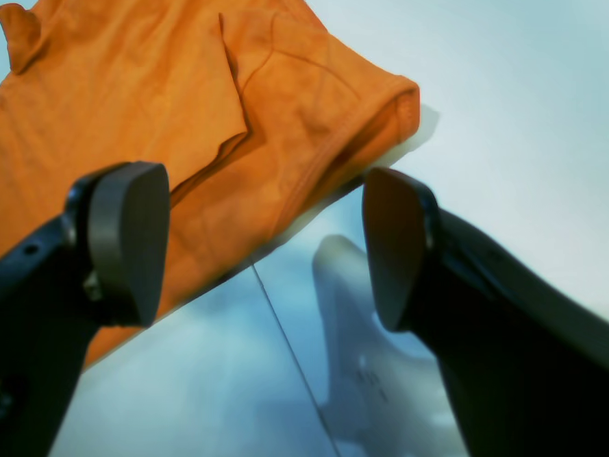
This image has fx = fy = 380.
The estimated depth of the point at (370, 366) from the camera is 19.1 cm.
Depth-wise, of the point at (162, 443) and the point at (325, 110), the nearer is the point at (325, 110).
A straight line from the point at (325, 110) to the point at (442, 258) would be 12.2 cm long.
